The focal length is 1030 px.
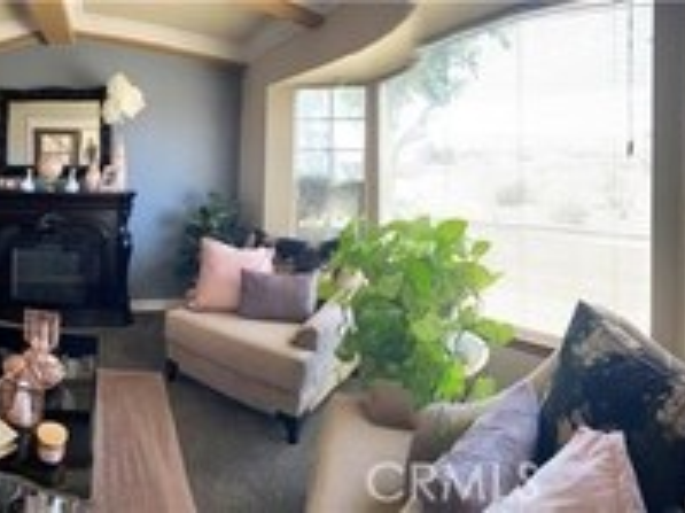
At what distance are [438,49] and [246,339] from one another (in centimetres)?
135

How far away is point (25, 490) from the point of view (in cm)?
248

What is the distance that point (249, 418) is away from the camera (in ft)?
13.5

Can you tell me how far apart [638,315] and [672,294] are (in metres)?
0.17

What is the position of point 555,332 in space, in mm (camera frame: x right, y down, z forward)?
(706, 251, 3444)

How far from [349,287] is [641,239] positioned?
90 centimetres

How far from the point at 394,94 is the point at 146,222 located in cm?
227

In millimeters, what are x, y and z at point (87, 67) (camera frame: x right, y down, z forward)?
(-1488, -1105, 6000)

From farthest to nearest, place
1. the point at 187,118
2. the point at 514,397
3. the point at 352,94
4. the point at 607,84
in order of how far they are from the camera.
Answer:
the point at 187,118 → the point at 352,94 → the point at 607,84 → the point at 514,397

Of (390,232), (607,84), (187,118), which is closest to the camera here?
(390,232)

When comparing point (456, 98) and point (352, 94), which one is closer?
point (456, 98)

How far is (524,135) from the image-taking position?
11.7ft

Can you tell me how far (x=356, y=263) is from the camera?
101 inches

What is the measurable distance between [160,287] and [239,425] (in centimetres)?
230

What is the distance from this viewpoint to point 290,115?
17.1ft

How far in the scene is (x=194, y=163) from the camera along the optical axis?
5.86 m

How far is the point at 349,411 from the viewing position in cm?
277

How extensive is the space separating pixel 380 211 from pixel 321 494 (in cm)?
224

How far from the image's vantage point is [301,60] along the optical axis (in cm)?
491

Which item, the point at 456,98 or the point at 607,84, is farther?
the point at 456,98

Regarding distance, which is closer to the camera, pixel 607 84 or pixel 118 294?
pixel 607 84

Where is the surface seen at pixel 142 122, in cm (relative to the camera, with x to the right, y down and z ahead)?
(-116, -78, 595)

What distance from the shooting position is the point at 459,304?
2575 millimetres
